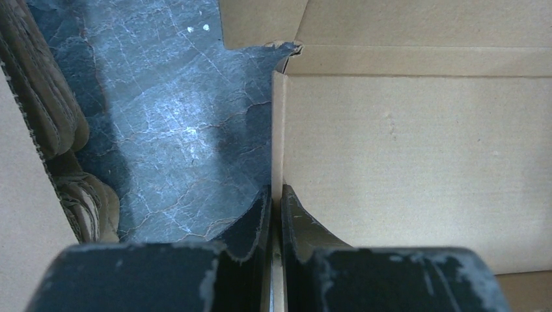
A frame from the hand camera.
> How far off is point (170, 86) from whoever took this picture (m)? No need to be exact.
I'd estimate 0.13 m.
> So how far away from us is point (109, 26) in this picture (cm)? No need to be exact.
The camera is 12 cm from point (109, 26).
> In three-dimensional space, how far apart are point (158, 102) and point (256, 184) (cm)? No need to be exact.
I get 6 cm.
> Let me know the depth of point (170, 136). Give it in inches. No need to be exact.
The camera is 5 in from point (170, 136).
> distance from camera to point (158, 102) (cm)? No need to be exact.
That's 13 cm.
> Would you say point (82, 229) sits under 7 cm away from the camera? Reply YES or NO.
NO
